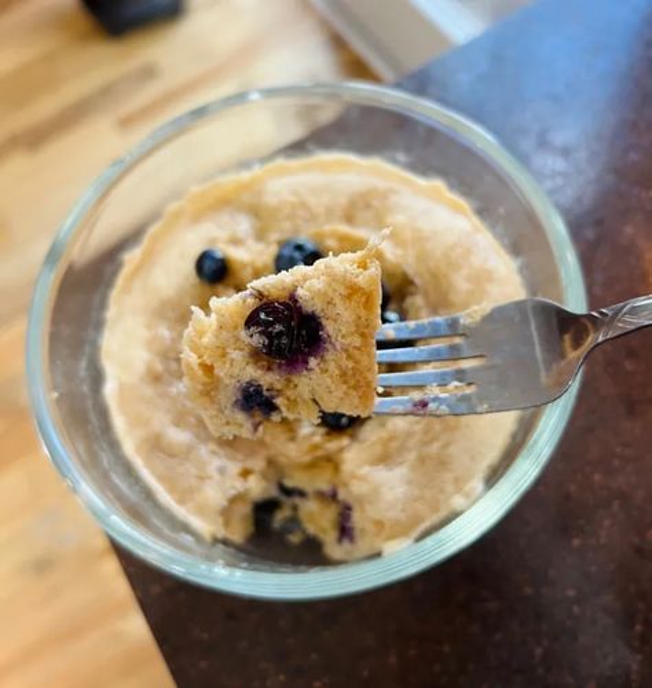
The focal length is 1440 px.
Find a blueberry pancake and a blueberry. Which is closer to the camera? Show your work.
Blueberry pancake: pixel (325, 443), depth ≈ 36.7 cm
Blueberry: pixel (285, 332), depth ≈ 32.9 cm
Depths: 32.9 < 36.7
Closer to the camera: blueberry
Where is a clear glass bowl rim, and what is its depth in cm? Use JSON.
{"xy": [336, 573], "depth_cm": 35.1}
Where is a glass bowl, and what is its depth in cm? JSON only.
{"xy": [168, 182], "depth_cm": 41.5}
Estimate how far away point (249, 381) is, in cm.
34.5
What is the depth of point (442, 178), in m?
0.409
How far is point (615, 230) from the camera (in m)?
0.405
